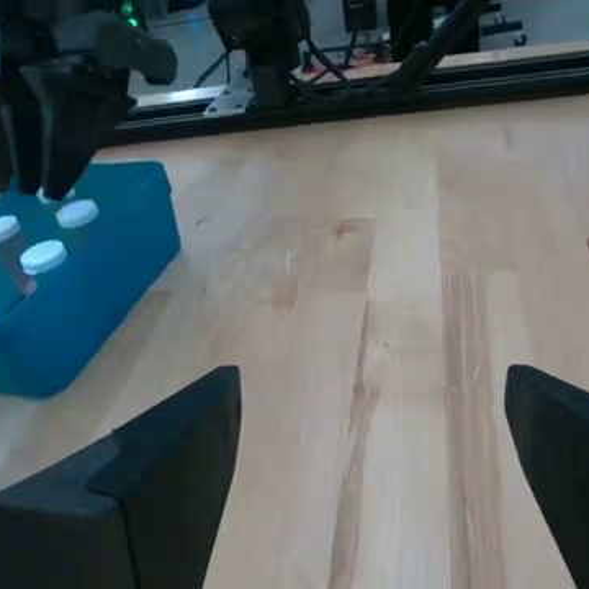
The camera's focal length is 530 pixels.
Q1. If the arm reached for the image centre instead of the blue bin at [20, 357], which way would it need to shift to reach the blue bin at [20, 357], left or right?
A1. left

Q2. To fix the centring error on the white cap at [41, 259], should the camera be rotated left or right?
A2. left

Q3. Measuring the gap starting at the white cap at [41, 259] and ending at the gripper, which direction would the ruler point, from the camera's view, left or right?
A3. right

